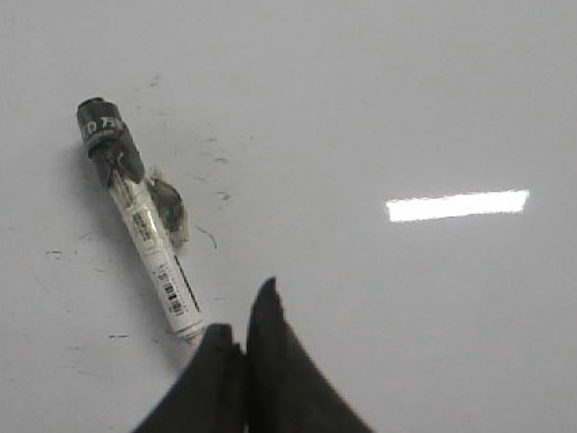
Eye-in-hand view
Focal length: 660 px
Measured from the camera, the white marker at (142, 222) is 0.293 m away.
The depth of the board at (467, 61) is 0.333 m.
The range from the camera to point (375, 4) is 0.334 m.
